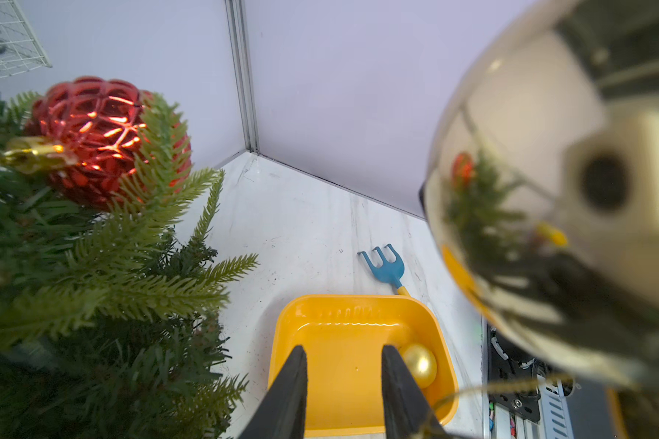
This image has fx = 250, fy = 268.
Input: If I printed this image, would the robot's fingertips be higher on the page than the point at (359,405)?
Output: Yes
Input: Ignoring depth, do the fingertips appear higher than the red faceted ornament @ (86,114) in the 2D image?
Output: No
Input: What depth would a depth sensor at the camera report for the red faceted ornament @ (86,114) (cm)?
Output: 9.4cm
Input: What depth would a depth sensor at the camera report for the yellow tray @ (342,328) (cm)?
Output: 42.6cm
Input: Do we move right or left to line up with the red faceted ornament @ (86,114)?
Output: Left
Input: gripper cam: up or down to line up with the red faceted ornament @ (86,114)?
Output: Up
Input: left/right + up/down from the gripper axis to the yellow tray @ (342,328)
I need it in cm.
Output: Left 0.9cm, then down 26.2cm
